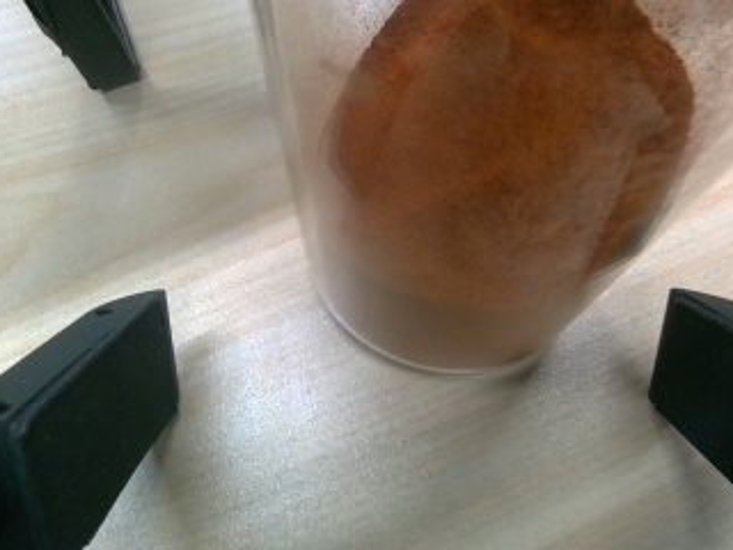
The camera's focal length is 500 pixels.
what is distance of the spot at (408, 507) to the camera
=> 10.5 cm
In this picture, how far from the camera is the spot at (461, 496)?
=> 10.6 cm
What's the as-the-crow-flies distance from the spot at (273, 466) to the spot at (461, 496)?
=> 4.1 cm
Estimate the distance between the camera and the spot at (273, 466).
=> 10.8 cm
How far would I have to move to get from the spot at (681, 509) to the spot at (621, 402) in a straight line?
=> 2.4 cm
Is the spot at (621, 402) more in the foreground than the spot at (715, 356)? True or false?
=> False
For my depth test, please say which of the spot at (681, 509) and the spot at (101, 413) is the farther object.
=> The spot at (681, 509)
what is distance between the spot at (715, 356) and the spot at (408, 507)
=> 6.5 cm
